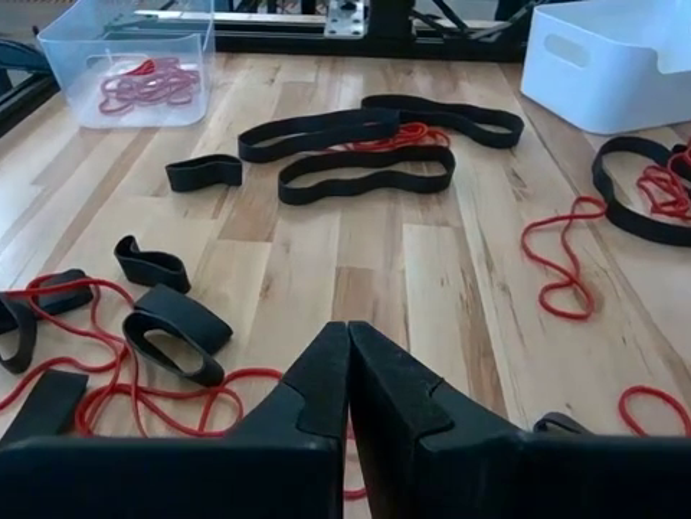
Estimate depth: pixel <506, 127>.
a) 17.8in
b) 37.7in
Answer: a
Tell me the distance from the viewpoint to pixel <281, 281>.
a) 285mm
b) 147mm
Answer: a
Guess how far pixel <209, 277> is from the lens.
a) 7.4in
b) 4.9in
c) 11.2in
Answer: c
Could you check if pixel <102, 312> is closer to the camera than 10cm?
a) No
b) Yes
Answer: a
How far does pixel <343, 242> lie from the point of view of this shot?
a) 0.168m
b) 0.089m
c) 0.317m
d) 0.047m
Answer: c
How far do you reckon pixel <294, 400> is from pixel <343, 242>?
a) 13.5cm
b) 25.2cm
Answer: b
